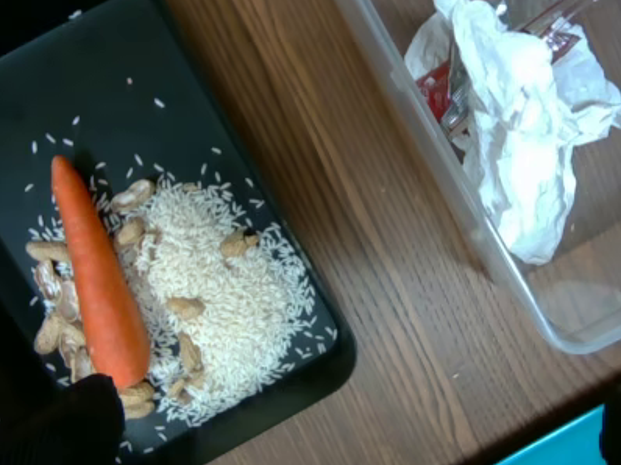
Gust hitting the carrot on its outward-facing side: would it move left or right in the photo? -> right
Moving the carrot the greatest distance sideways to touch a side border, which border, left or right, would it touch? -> right
